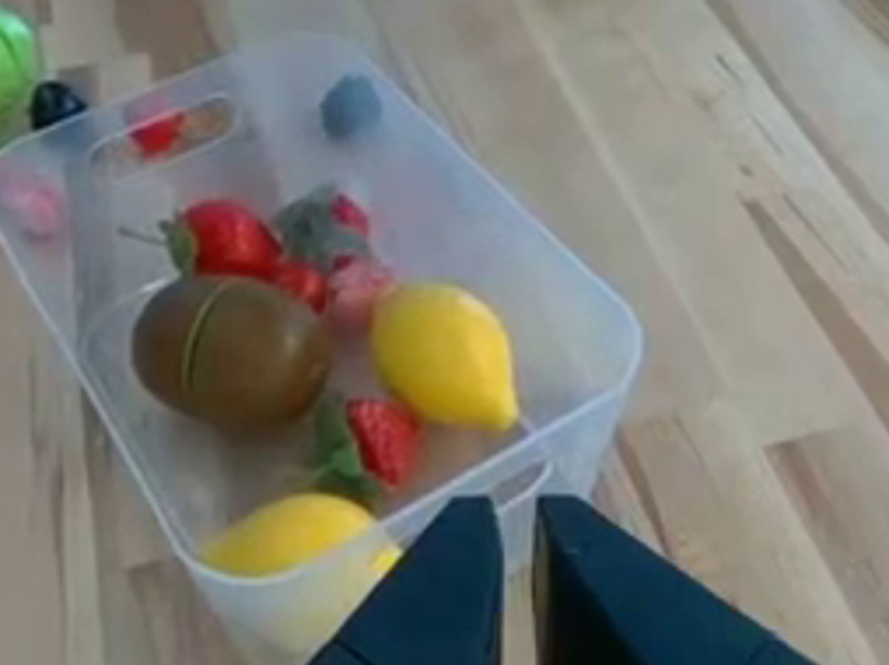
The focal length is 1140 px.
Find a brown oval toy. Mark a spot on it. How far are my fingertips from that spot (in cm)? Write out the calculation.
Where the fingertips would meet: at (528, 539), depth ≈ 10.9 cm
Brown oval toy: at (229, 344), depth ≈ 35.7 cm
Forward = object depth - fingertip depth = 35.7 - 10.9 = 24.8 cm
Right of the fingertips ≈ -6.9 cm
Down from the fingertips ≈ -1.9 cm
Distance = √(forward² + right² + down²) = √(24.8² + (-6.9)² + (-1.9)²) = 25.8 cm
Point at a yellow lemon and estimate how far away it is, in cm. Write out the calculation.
Position in the image: (439, 330)
Opposite edges: (372, 357), (509, 357)
Size in the image = 509 - 372 = 137 px
True size ≈ 4.1 cm
Distance from the camera = focal length × true size / size in the image = 1140 × 4.1 / 137 = 34.1 cm
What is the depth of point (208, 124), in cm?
50.8
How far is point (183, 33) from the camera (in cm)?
55.5
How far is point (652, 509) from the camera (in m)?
0.37
